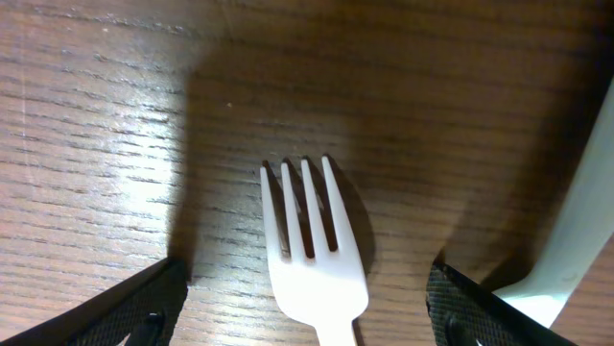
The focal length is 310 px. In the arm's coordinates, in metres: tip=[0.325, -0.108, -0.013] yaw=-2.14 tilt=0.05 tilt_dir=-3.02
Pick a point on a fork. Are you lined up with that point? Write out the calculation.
Fork: at (318, 284)
Spot straight below the gripper: (303, 286)
Offset right in the image ≈ 0.004 m
Offset up in the image ≈ 0.011 m
Image right, in the arm's axes = (cos(yaw), sin(yaw)) = (cos(-2.14), sin(-2.14)) = (-0.539, -0.842)
Image up, in the arm's axes = (-sin(yaw), cos(yaw)) = (0.842, -0.539)
Move = offset right × image right + offset up × image up = 0.004 × (-0.539, -0.842) + 0.011 × (0.842, -0.539) = (0.007, -0.009) m
Goal = tip + move = (0.325, -0.108) + (0.007, -0.009) = (0.332, -0.117) m
Distance to move = √(0.007² + (-0.009)²) = 0.011 m
Lined up (within 0.02 m)? 0.011 < 0.02, so yes
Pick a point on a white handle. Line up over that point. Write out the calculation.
White handle: at (538, 296)
Spot straight below the gripper: (303, 286)
Offset right in the image ≈ 0.064 m
Offset up in the image ≈ 0.006 m (as if seen from straight overhead; perspective puts the point's pixel below the landing spot)
Image right, in the arm's axes = (cos(yaw), sin(yaw)) = (cos(-2.14), sin(-2.14)) = (-0.539, -0.842)
Image up, in the arm's axes = (-sin(yaw), cos(yaw)) = (0.842, -0.539)
Move = offset right × image right + offset up × image up = 0.064 × (-0.539, -0.842) + 0.006 × (0.842, -0.539) = (-0.029, -0.057) m
Goal = tip + move = (0.325, -0.108) + (-0.029, -0.057) = (0.296, -0.165) m
Distance to move = √((-0.029)² + (-0.057)²) = 0.064 m
Lined up before moving (within 0.02 m)? 0.064 ≥ 0.02, so no
